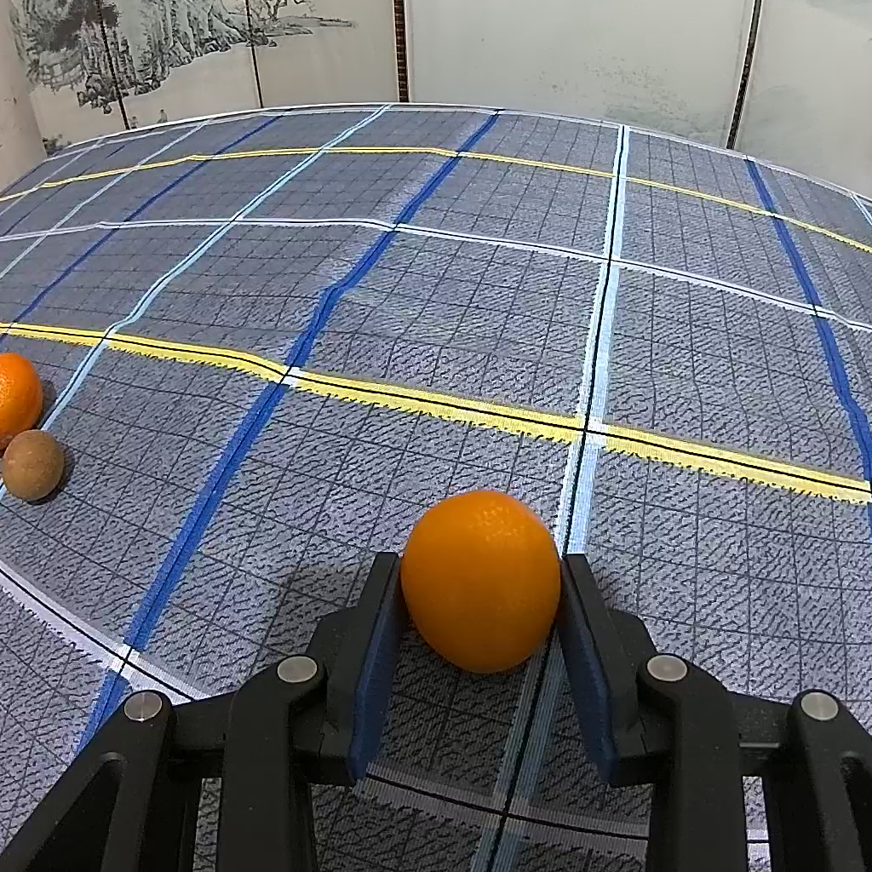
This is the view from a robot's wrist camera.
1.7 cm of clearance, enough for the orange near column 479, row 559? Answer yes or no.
no
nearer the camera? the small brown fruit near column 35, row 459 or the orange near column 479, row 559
the orange
